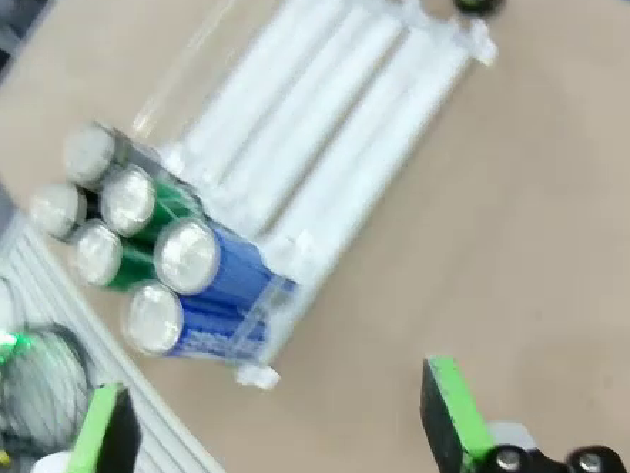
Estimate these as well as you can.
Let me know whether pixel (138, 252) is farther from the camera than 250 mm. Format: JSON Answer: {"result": true}
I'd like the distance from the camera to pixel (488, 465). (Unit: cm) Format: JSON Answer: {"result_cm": 9.4}
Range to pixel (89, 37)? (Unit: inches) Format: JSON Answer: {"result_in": 27.6}
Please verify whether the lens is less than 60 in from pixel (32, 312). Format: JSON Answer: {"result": true}
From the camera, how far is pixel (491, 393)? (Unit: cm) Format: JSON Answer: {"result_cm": 38.6}
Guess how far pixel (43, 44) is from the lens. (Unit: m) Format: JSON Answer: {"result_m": 0.757}
